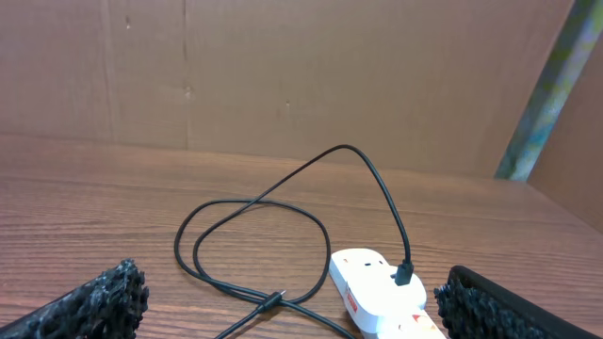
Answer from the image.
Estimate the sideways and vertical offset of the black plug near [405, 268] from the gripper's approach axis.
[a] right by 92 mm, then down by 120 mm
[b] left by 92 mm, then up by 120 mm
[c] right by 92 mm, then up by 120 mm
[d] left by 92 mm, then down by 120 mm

a

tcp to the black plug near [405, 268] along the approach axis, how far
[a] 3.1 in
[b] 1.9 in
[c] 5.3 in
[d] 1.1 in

c

